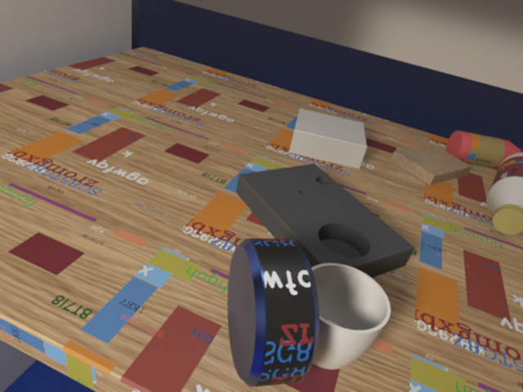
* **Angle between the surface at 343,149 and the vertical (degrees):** 0 degrees
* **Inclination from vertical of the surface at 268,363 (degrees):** 9 degrees
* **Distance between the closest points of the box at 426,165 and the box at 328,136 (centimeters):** 4.7 centimeters
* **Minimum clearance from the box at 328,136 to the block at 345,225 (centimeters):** 5.9 centimeters
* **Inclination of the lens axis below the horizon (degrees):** 33 degrees
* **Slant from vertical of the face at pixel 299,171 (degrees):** 90 degrees
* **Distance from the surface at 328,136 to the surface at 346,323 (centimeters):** 27.5 centimeters
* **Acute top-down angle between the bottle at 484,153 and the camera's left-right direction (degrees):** 4 degrees
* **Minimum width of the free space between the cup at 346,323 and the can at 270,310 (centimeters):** 0.5 centimeters
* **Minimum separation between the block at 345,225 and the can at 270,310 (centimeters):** 4.9 centimeters
